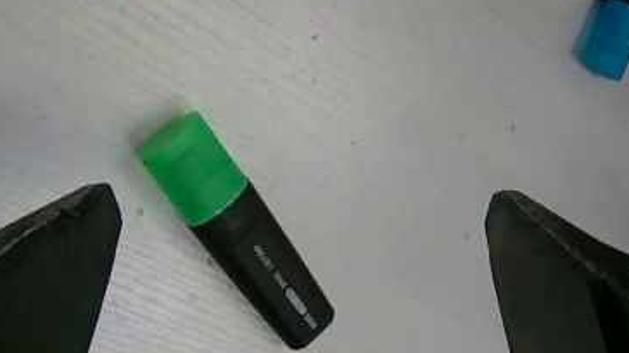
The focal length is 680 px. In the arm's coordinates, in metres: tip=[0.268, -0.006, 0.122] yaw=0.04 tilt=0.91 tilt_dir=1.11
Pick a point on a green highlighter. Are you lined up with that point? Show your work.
Green highlighter: pixel (185, 158)
Spot straight below the gripper: (168, 148)
Error right in the image: about 0.006 m
Error up in the image: about -0.004 m
Image right, in the arm's axes = (cos(yaw), sin(yaw)) = (cos(0.04), sin(0.04)) = (0.999, 0.040)
Image up, in the arm's axes = (-sin(yaw), cos(yaw)) = (-0.040, 0.999)
Move = error right * image right + error up * image up = 0.006 * (0.999, 0.040) + (-0.004) * (-0.040, 0.999) = (0.006, -0.004) m
New position = tip + move = (0.268, -0.006) + (0.006, -0.004) = (0.274, -0.010) m
Length of the move = sqrt(0.006^2 + (-0.004)^2) = 0.007 m
Lined up (within 0.02 m)? 0.007 < 0.02, so yes
